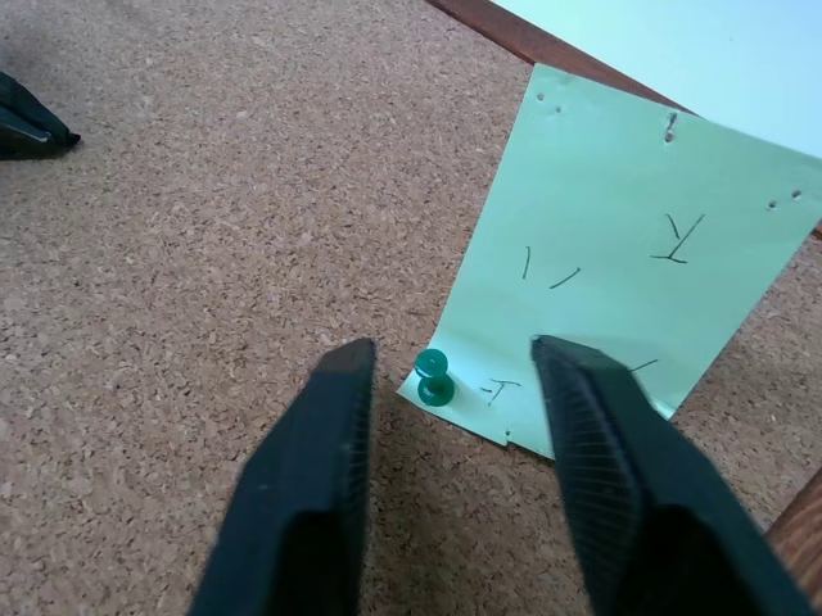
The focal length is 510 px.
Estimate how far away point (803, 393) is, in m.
0.115
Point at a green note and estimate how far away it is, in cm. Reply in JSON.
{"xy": [637, 225], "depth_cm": 9.3}
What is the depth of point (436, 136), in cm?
16.5
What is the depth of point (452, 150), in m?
0.161
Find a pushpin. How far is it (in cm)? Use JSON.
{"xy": [434, 388], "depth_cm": 11.1}
